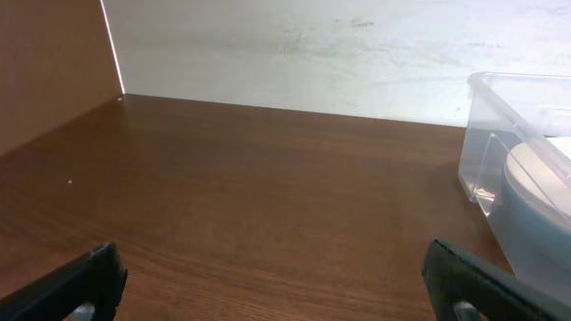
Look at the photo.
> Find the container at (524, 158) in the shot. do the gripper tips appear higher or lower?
The gripper tips are lower in the shot.
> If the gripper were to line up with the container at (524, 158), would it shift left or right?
Right, that's it.
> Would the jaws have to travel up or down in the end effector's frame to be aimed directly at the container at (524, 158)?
Move the gripper down.
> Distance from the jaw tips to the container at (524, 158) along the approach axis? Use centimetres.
17 centimeters forward.
